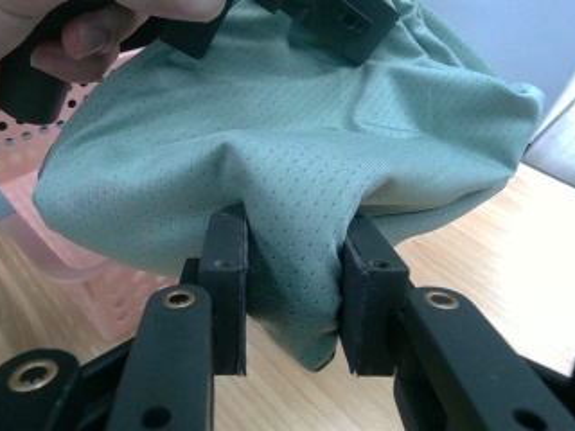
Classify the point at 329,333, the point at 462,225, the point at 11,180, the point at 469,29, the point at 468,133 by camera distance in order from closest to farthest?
the point at 329,333
the point at 468,133
the point at 11,180
the point at 462,225
the point at 469,29

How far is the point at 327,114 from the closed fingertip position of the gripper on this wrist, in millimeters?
42

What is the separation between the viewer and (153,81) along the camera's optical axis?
0.126m

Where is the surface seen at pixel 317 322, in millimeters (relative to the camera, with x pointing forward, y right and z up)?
(84, 6, -23)

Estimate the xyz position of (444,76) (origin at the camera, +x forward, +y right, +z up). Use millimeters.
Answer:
(128, 49, 44)

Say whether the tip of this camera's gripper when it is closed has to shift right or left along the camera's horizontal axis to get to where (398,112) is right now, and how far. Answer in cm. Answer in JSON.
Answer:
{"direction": "right", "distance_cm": 3.7}

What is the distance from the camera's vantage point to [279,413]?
22.7 centimetres

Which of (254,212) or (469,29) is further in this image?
(469,29)

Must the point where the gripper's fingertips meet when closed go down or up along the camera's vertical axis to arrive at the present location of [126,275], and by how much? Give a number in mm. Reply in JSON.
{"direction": "down", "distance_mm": 27}

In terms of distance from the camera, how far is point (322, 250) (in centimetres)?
8.5

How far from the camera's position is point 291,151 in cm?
9.3

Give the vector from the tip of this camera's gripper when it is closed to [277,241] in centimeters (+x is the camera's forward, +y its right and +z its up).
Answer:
(-2.6, -0.1, 0.1)

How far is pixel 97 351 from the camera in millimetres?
233

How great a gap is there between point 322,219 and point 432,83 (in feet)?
0.237

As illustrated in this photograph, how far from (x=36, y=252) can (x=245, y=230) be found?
15.1 centimetres

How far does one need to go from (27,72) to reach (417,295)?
15.3 cm

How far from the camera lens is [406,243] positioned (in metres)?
0.344

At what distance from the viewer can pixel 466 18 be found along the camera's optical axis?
1609 mm

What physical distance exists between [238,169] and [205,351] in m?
0.047

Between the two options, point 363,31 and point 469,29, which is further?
point 469,29

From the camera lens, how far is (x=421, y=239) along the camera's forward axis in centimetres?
34.9

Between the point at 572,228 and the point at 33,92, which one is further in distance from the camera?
the point at 572,228

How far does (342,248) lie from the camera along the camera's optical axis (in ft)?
0.284

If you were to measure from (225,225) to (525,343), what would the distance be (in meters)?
0.286

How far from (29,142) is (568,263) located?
478mm

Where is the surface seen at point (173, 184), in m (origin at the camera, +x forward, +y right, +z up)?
(0.095, -0.028, 0.008)

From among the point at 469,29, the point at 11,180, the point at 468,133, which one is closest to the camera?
the point at 468,133
